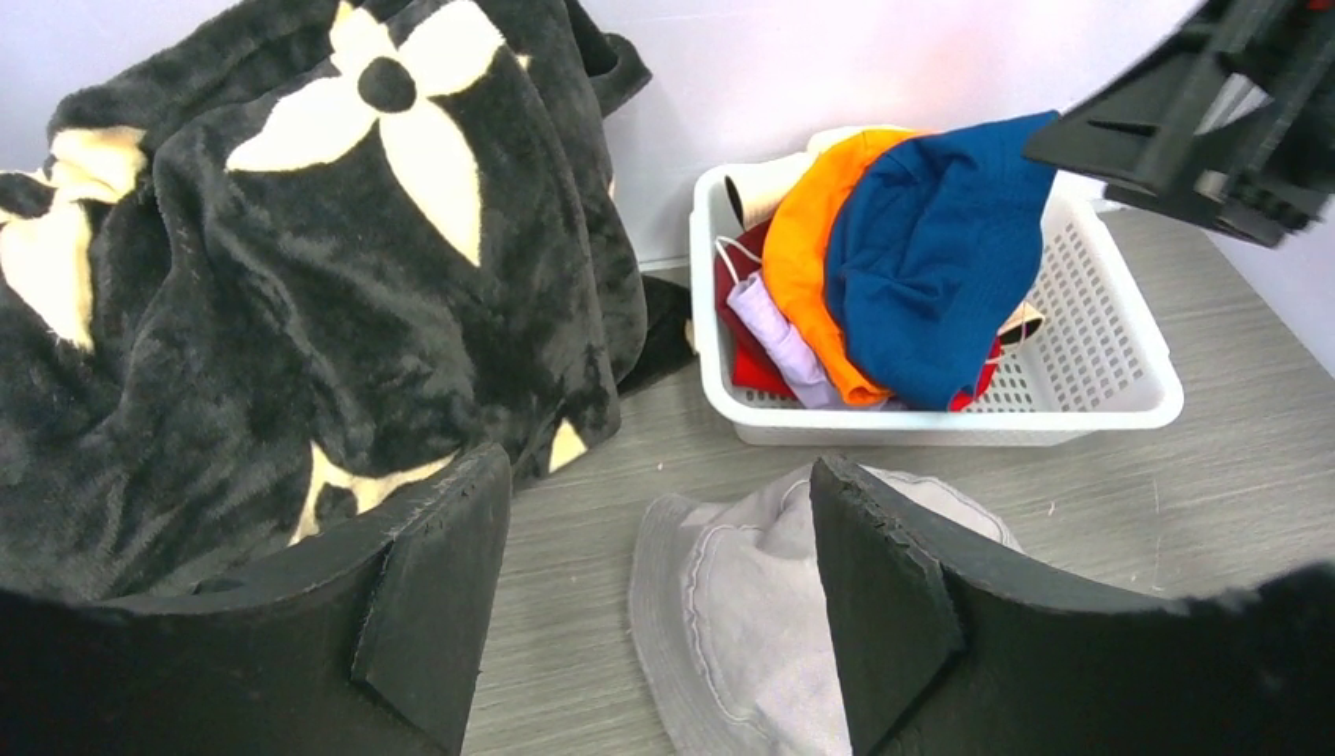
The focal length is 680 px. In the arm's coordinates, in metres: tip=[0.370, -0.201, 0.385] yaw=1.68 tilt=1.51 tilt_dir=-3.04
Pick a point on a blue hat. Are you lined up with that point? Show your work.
Blue hat: pixel (934, 255)
Where the gripper would land if lowered straight down: (639, 744)
Error right in the image ≈ 0.222 m
Error up in the image ≈ 0.319 m
Image right, in the arm's axes = (cos(yaw), sin(yaw)) = (cos(1.68), sin(1.68)) = (-0.109, 0.994)
Image up, in the arm's axes = (-sin(yaw), cos(yaw)) = (-0.994, -0.109)
Move = error right × image right + error up × image up = 0.222 × (-0.109, 0.994) + 0.319 × (-0.994, -0.109) = (-0.341, 0.186) m
Goal = tip + move = (0.370, -0.201) + (-0.341, 0.186) = (0.029, -0.015) m
Length of the move = √((-0.341)² + 0.186²) = 0.388 m
Lined up (within 0.02 m)? 0.388 ≥ 0.02, so no
